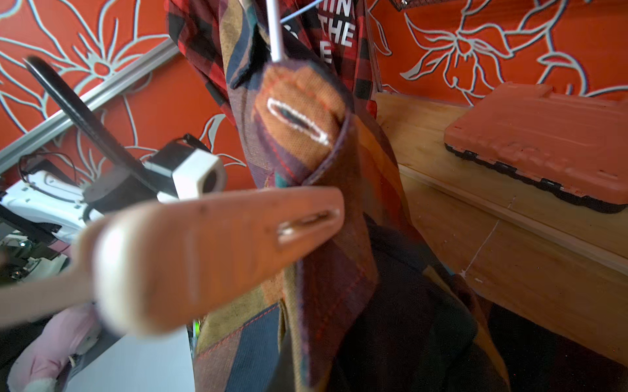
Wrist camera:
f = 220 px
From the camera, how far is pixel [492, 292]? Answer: 12.5 in
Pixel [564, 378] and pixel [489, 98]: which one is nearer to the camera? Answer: pixel [564, 378]
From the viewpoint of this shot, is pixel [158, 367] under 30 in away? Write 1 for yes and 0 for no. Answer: 1
